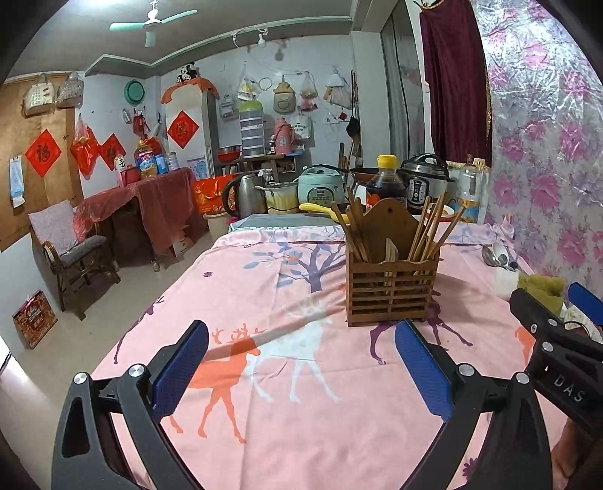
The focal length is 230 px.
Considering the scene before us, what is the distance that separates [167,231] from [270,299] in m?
1.64

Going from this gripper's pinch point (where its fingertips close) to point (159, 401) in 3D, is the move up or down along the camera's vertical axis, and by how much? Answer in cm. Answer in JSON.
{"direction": "down", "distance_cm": 1.6}

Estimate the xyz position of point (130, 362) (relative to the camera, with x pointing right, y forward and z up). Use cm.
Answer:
(-29.8, 28.8, -18.4)

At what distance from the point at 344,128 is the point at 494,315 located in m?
2.42

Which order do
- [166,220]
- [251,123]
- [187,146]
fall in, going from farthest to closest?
[187,146], [251,123], [166,220]

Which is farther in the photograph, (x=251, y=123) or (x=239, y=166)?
(x=239, y=166)

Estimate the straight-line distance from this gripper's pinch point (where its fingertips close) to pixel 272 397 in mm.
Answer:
204

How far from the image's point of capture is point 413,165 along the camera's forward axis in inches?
37.35

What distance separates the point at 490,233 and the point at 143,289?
6.890 ft

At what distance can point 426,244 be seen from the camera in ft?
1.13

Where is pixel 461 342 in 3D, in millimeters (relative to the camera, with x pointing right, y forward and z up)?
(261, 298, -140)

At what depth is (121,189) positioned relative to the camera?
1246mm

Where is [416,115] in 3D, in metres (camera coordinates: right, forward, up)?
(1.183, 1.876, 1.477)

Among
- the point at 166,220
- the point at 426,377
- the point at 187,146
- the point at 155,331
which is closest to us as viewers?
the point at 426,377

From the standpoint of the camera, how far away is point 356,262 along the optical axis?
0.33m

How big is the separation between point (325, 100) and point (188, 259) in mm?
2123

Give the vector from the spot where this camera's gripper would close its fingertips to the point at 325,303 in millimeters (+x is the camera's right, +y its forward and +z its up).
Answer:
(42, 297, -53)

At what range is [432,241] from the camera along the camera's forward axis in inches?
12.76

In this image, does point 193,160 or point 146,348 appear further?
point 193,160

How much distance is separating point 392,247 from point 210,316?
350mm

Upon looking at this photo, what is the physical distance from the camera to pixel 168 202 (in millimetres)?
1648

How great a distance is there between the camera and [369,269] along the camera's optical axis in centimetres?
33.3

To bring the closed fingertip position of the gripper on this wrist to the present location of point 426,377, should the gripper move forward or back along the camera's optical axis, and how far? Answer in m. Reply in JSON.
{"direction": "back", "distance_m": 0.053}

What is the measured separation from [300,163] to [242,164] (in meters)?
0.65

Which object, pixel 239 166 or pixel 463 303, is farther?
pixel 239 166

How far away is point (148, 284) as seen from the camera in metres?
1.53

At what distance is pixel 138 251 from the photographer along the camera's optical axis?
2092mm
